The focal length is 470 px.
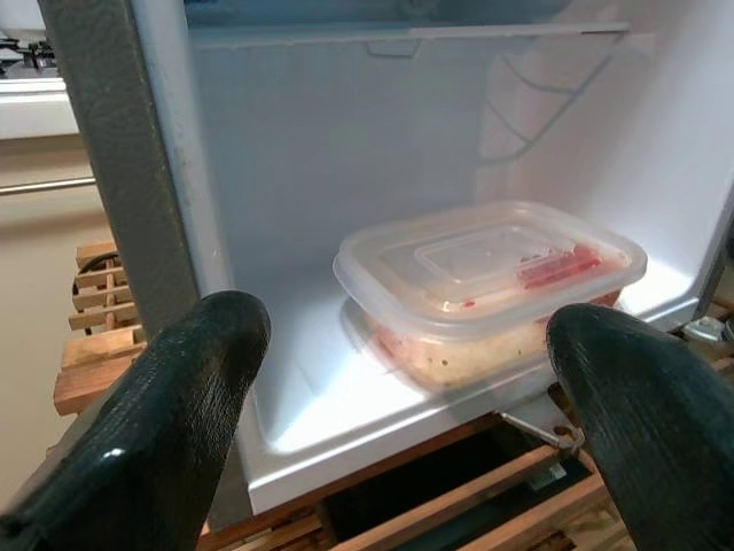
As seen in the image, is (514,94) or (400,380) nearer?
(400,380)

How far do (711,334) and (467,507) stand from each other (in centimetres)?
26.4

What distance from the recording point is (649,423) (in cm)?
6.7

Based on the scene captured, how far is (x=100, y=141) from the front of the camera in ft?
0.453

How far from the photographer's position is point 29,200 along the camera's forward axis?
0.513 metres

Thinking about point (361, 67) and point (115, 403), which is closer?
point (115, 403)

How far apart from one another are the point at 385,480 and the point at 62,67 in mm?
259

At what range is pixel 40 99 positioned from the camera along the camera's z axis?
479 millimetres

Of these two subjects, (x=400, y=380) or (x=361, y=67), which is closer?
(x=400, y=380)

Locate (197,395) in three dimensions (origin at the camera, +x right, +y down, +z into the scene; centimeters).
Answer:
(-2.5, 1.8, 6.8)

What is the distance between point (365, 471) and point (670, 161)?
0.329 meters

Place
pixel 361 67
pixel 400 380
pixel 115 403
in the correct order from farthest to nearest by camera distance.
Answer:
1. pixel 361 67
2. pixel 400 380
3. pixel 115 403

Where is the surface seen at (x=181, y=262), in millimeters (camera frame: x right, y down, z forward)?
(-67, -5, 165)

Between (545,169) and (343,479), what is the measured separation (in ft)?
1.188

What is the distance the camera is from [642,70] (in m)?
0.365

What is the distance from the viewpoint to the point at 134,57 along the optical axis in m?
0.133

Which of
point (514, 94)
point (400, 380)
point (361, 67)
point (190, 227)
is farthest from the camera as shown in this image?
point (514, 94)

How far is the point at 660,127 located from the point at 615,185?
0.196 ft

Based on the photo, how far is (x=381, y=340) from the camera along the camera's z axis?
12.46 inches

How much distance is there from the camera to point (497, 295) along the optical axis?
273 millimetres

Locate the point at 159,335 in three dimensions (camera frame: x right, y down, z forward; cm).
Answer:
(-3.5, 1.0, 7.7)

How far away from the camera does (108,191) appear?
0.145 m

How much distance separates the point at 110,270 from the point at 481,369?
1.396 ft
